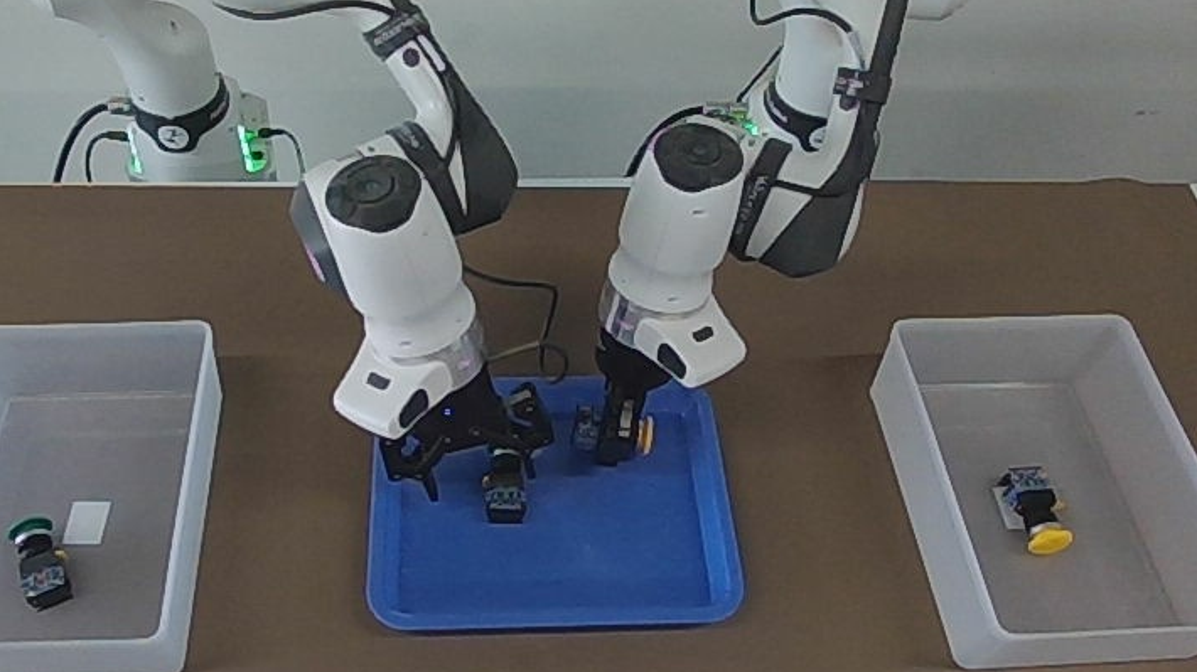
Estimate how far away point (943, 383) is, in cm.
107.1
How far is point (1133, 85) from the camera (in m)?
1.960
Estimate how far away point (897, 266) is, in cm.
117.2
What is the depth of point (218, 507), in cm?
98.1
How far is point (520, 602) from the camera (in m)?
0.930
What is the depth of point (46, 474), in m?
0.998
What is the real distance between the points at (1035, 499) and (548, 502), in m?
0.461
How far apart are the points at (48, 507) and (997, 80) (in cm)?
179.9
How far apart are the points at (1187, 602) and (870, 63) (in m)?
0.575
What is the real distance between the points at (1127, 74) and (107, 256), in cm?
183.9
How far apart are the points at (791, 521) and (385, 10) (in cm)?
58.9
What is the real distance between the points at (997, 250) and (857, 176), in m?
0.494
